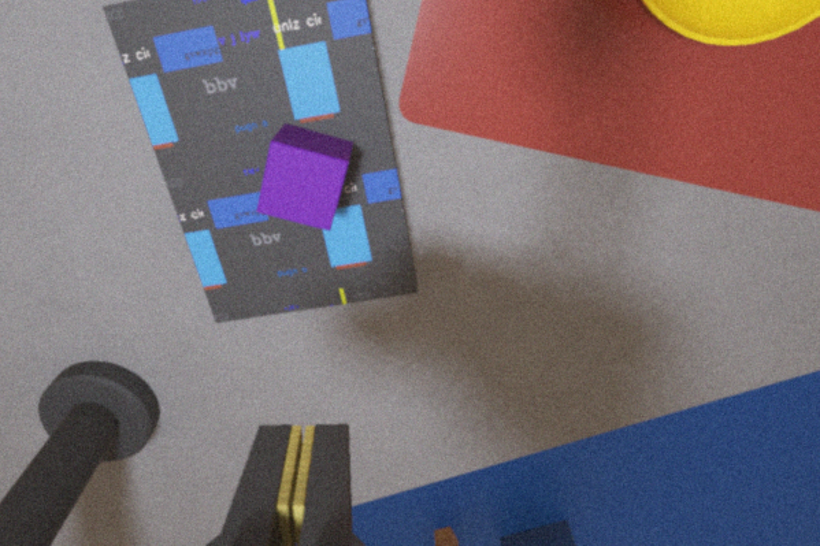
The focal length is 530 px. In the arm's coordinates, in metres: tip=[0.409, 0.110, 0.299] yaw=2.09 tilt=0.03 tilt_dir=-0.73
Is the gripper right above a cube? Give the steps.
Cube: pixel (304, 175)
Spot straight below the gripper: (356, 175)
Gap right in the picture ≈ -0.027 m
Gap up in the picture ≈ 0.014 m
Picture right, in the arm's axes = (cos(yaw), sin(yaw)) = (cos(2.09), sin(2.09)) = (-0.496, 0.868)
Picture up, in the arm's axes = (-sin(yaw), cos(yaw)) = (-0.868, -0.496)
Move = gap right × picture right + gap up × picture up = -0.027 × (-0.496, 0.868) + 0.014 × (-0.868, -0.496) = (0.001, -0.030) m
Target = tip + move = (0.409, 0.110) + (0.001, -0.030) = (0.410, 0.080) m
Length of the move = √(0.001² + (-0.030)²) = 0.030 m
Lined up (within 0.02 m)? 0.030 ≥ 0.02, so no
